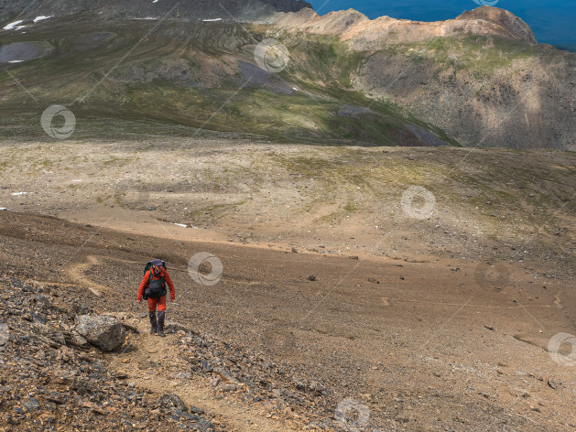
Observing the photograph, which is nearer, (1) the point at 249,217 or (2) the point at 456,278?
(2) the point at 456,278

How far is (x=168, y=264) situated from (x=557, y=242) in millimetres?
29209

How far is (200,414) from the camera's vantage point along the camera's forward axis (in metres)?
11.2

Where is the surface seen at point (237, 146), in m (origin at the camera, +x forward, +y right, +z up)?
(54.91, -5.69, 7.78)

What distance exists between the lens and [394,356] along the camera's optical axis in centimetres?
1956

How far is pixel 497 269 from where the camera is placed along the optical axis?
33338 mm

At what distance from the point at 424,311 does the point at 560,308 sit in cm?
905

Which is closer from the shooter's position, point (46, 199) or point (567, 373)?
point (567, 373)

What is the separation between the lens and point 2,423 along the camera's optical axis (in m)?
8.31

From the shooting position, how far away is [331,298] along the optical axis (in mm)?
25267

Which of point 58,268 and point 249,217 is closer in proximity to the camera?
point 58,268

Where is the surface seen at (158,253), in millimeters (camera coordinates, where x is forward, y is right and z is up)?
(27206, -7266, -2139)

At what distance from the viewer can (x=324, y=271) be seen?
29.3 metres

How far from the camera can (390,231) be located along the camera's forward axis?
124ft

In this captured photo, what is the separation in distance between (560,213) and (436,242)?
13.8 m

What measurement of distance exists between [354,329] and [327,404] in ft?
25.2

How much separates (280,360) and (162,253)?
13006 mm

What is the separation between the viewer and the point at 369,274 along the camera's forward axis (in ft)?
98.7

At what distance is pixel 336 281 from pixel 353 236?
9093 mm

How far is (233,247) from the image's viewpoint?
31542mm

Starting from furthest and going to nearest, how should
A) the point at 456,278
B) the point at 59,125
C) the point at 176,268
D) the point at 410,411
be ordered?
the point at 59,125 → the point at 456,278 → the point at 176,268 → the point at 410,411

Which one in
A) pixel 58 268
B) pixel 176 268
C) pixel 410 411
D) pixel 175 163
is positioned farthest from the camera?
pixel 175 163

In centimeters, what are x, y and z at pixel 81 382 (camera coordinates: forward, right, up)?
(1051, -451, -364)
